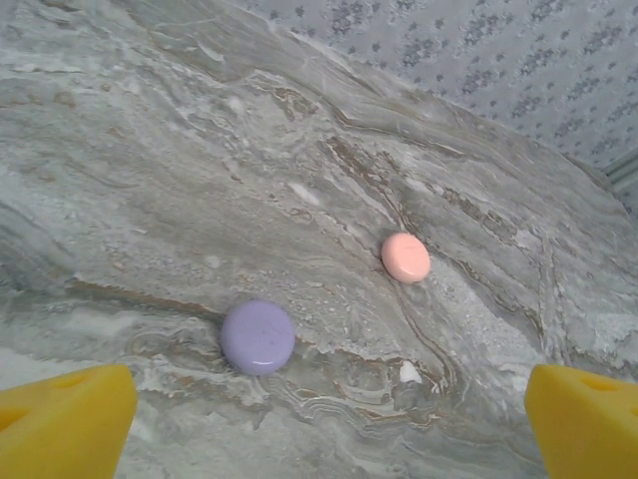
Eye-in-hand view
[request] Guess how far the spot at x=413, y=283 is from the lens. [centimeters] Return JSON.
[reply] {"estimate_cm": 36.2}
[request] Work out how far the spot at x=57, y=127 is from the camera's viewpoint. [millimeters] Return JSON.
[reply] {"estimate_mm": 279}
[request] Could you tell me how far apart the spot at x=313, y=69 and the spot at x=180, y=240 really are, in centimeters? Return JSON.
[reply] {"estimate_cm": 29.3}
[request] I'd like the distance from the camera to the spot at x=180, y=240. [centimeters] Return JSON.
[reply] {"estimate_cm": 28.1}
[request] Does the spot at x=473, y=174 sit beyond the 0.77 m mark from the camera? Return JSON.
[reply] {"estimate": false}
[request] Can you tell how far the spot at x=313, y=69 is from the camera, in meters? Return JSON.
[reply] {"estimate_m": 0.468}
